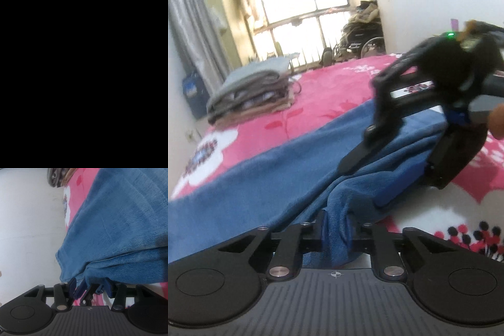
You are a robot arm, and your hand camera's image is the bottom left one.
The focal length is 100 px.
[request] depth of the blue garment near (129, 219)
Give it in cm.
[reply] 10.1 centimetres
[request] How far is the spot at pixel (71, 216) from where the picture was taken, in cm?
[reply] 35.3 centimetres
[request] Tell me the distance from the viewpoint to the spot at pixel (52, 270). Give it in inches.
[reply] 44.8 inches
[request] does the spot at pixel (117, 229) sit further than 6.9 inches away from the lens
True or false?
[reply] False
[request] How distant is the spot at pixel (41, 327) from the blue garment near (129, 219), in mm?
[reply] 129 millimetres
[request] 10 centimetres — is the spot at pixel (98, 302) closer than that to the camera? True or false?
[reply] False
